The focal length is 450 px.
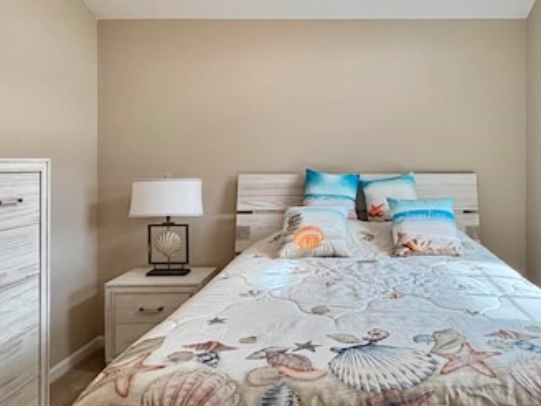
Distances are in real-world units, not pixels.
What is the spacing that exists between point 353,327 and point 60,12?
264 cm

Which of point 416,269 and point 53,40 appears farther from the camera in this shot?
point 53,40

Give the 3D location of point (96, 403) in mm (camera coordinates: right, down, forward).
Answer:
(-382, 454, 1177)

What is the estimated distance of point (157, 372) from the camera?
122 centimetres

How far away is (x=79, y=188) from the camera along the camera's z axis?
3.23m

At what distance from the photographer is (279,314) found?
1.57 m

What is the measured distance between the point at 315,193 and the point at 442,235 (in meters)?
0.86

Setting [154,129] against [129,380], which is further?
[154,129]

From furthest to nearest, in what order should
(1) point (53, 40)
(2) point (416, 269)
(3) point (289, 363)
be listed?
1. (1) point (53, 40)
2. (2) point (416, 269)
3. (3) point (289, 363)

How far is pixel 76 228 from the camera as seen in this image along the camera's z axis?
3217 mm

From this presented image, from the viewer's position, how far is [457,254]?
2.28 m

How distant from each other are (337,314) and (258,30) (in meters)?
2.25

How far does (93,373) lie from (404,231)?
207cm

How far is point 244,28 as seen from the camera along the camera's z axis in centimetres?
313

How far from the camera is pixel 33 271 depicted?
2.13m

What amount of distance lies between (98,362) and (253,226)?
1.29 metres

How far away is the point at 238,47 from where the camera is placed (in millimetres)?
3149

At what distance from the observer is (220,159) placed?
3252 millimetres

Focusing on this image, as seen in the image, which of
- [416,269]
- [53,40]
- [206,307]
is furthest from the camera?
[53,40]

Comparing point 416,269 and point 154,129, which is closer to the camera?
point 416,269

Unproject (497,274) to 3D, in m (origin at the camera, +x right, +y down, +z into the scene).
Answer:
(1.01, 0.32, 1.88)

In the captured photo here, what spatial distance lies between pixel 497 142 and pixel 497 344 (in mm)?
2123

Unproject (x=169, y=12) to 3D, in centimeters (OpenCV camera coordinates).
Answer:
(-67, -132, 315)
